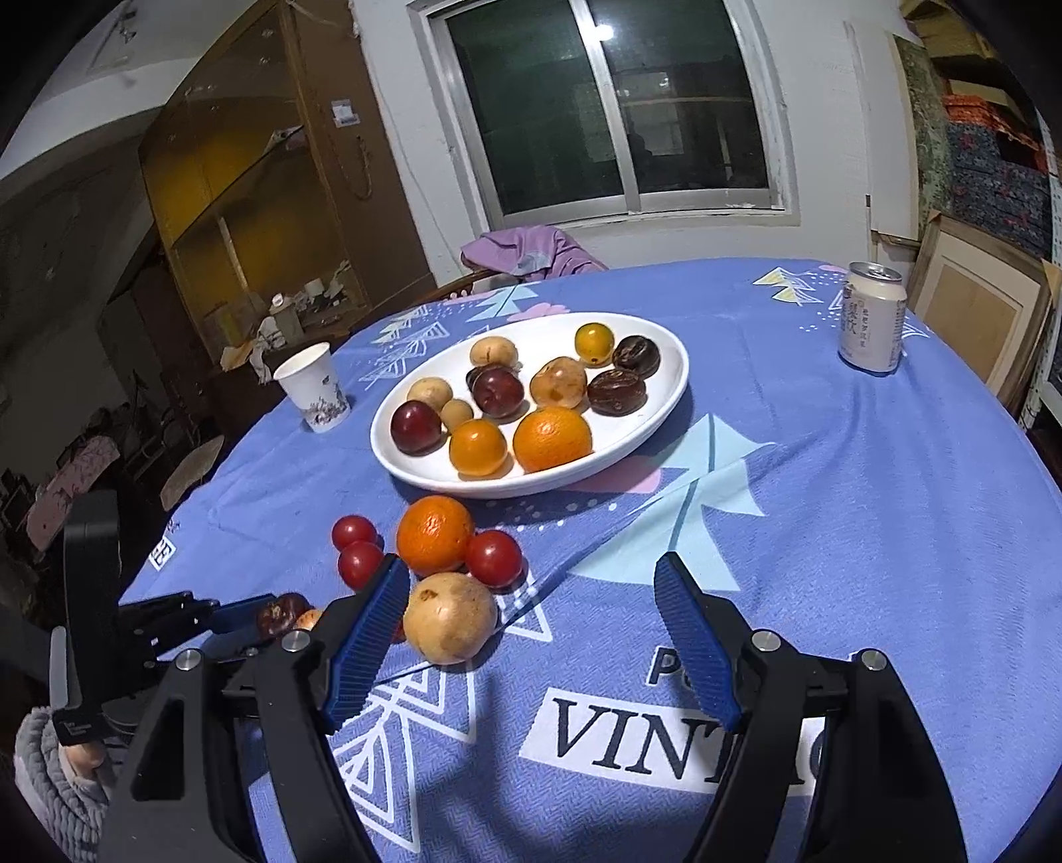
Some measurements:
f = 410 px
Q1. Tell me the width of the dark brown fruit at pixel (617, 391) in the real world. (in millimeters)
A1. 43 mm.

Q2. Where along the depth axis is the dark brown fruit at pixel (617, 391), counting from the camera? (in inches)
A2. 11.1 in.

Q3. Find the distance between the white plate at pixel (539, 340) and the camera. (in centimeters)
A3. 40.6 cm.

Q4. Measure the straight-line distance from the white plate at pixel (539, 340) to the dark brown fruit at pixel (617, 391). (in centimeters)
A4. 15.2 cm.

